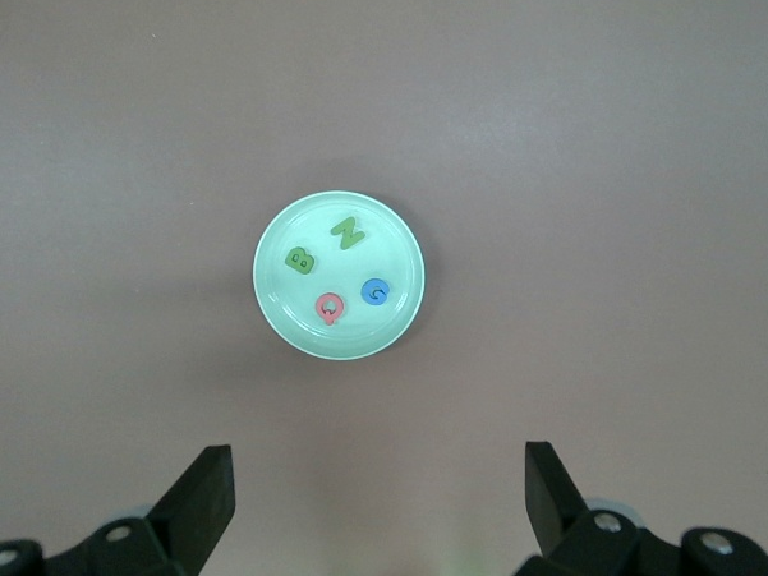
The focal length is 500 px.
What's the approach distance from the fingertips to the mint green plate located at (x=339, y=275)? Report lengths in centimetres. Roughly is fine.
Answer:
43
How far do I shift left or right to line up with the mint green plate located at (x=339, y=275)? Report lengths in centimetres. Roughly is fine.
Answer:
7 to the left
